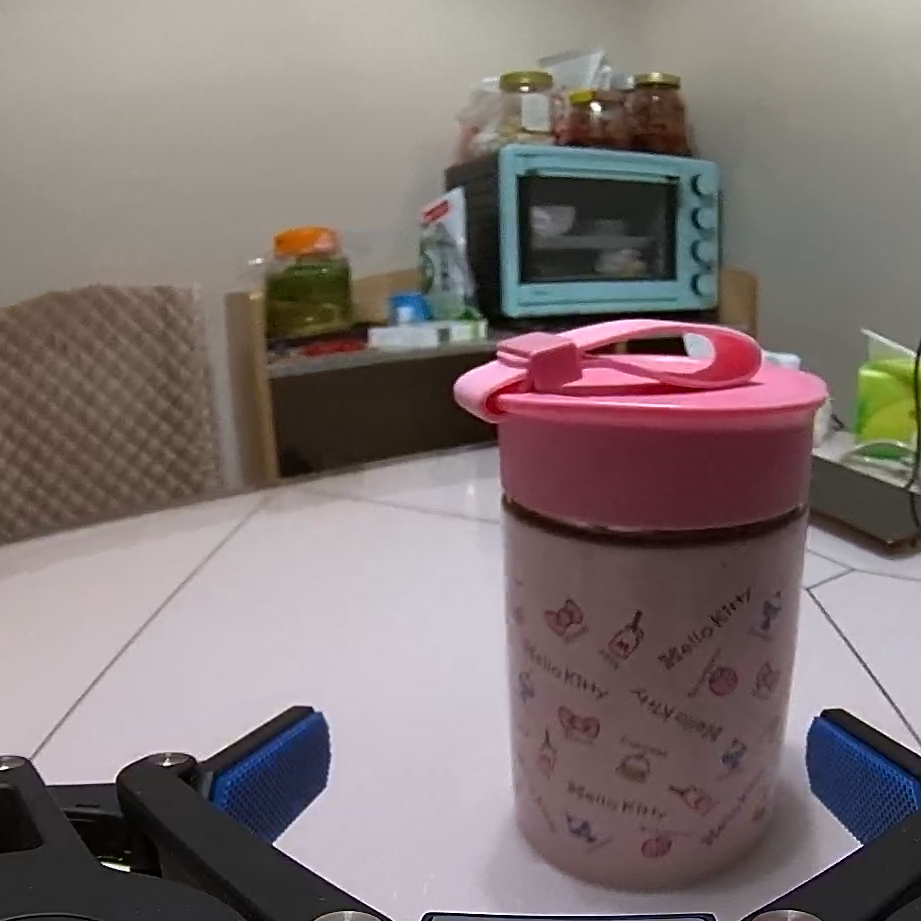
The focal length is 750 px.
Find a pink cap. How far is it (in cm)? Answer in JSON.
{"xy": [633, 443], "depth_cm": 15.6}
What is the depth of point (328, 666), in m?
0.320
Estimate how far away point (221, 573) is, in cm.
41.7
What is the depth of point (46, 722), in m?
0.261
